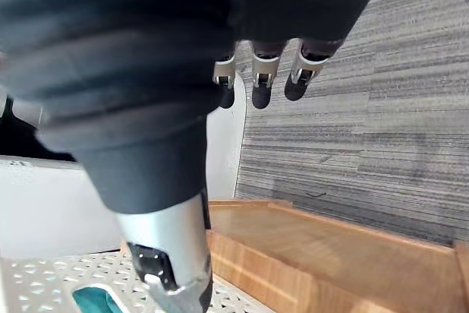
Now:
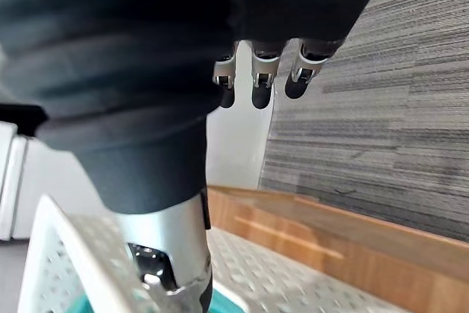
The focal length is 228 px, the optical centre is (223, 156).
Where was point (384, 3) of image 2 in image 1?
hidden
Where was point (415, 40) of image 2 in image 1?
[373, 48]
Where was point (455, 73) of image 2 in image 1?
[410, 80]
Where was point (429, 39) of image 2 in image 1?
[386, 48]
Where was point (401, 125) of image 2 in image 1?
[363, 130]
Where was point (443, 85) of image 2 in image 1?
[399, 91]
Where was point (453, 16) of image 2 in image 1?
[407, 25]
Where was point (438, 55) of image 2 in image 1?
[394, 62]
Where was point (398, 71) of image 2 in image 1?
[358, 78]
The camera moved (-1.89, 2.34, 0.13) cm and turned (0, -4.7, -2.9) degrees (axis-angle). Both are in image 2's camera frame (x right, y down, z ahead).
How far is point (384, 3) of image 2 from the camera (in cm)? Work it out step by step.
Same point in image 1: hidden, so can't triangulate
Estimated depth ~ 53.5 cm
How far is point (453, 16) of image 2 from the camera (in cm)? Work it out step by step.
Same point in image 1: (407, 25)
Lens distortion: too large to triangulate
Estimated depth ~ 43.0 cm
